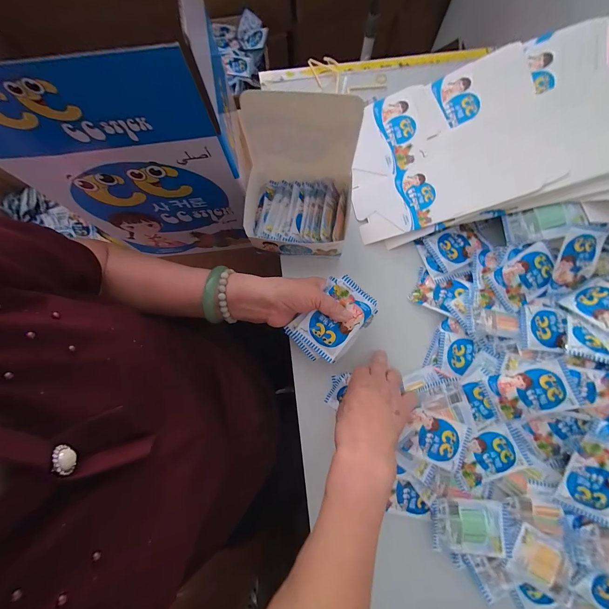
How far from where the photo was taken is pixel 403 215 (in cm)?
45.5

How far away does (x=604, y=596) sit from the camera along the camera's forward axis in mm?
347

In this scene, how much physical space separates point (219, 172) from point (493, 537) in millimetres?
636

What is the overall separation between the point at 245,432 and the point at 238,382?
0.069 meters

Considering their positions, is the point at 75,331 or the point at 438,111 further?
the point at 438,111

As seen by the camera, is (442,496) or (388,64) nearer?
(442,496)

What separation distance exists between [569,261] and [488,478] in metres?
0.328

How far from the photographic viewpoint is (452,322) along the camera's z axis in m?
0.428

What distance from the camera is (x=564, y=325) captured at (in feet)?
1.306

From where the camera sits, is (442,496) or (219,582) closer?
(442,496)

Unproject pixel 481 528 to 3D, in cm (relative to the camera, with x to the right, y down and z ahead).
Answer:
(23.5, 29.8, 37.1)

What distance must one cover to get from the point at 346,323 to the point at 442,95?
417 mm

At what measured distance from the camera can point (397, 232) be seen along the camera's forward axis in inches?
18.01

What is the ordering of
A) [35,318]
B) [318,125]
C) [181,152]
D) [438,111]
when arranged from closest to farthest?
1. [35,318]
2. [318,125]
3. [181,152]
4. [438,111]

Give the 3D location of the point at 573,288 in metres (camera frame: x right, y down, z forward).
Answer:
(0.395, -0.023, 0.410)

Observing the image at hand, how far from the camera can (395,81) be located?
21.04 inches

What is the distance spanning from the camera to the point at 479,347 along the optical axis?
1.351ft

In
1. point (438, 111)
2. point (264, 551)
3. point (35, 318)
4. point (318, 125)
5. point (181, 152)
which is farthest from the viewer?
point (264, 551)

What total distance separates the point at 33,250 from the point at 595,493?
0.664m

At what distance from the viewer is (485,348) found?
40.9cm

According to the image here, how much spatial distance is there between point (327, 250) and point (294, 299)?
0.118 metres

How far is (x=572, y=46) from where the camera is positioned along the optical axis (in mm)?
402

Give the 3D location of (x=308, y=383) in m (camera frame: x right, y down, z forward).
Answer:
(0.008, 0.136, 0.482)
